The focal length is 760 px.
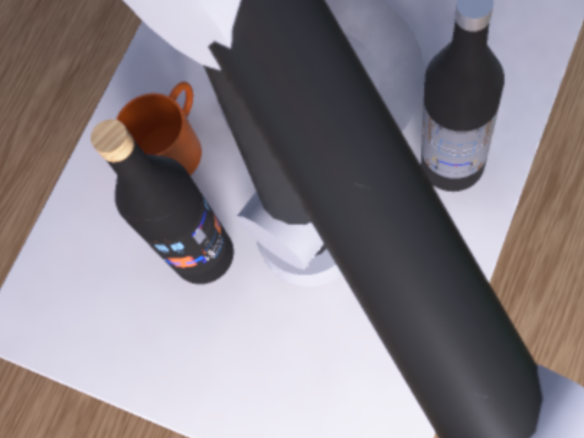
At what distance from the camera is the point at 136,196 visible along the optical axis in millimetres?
693

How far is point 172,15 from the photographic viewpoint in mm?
419

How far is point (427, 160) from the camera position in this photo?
855 mm

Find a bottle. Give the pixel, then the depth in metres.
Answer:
(165, 206), 0.708 metres

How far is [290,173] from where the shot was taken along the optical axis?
1.343 ft

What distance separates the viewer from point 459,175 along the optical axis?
0.847 meters

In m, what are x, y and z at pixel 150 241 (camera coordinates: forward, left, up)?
(0.760, 0.139, -0.023)

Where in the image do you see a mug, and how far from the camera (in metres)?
(163,126), 0.972 metres

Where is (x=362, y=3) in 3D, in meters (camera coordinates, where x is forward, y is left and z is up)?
(0.984, -0.090, 0.272)

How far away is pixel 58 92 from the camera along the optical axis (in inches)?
79.20

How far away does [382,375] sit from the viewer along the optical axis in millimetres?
825

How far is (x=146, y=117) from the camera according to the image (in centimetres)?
94.3
